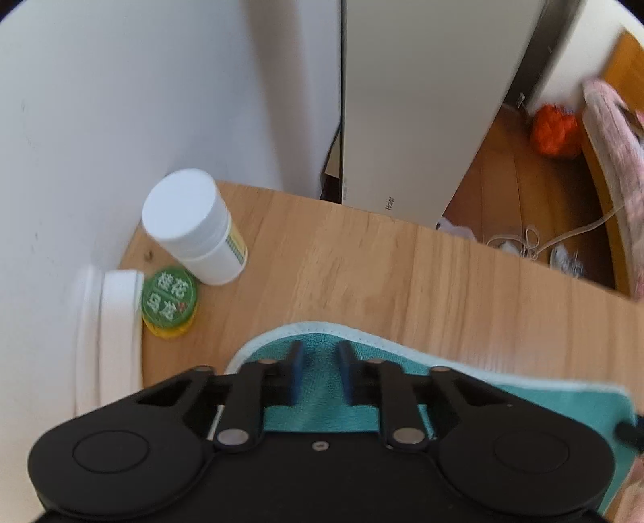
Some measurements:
> I'd like to know which is nearer the camera: the spot at column 405, row 426 or the spot at column 549, row 145.
The spot at column 405, row 426
> I'd like to know which is nearer the camera: the spot at column 506, row 235 or the spot at column 234, row 267.
The spot at column 234, row 267
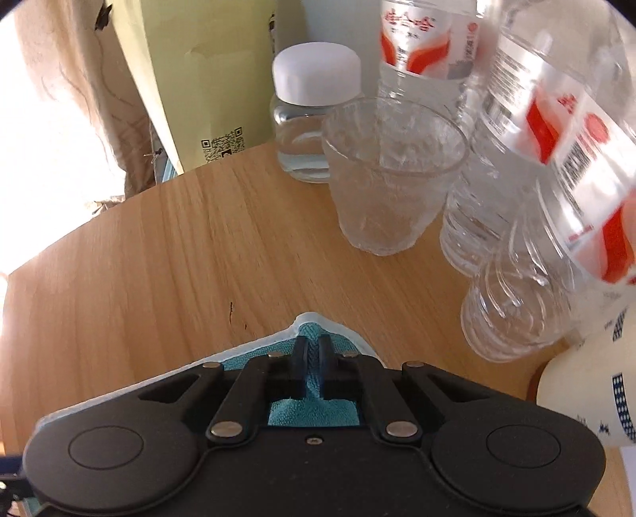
> I'd like to know which is nearer the camera: the spot at column 551, row 376 or the spot at column 452, row 248.
The spot at column 551, row 376
> I'd like to know which is nearer the camera: the spot at column 186, row 192 or the spot at column 332, row 284.
The spot at column 332, row 284
